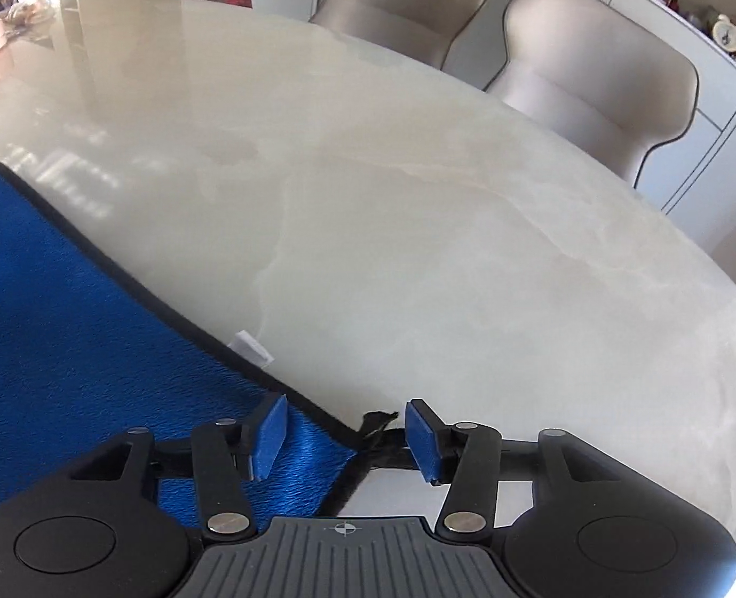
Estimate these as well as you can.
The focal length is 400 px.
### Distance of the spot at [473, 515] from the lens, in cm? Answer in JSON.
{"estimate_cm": 6}

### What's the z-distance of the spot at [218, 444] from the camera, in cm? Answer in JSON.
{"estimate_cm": 8}

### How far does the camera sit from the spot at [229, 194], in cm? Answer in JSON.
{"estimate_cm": 24}

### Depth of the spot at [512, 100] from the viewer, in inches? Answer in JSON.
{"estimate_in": 31}

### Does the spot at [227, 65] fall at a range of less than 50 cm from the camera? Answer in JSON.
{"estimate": true}

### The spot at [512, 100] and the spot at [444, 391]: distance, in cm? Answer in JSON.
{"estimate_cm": 82}

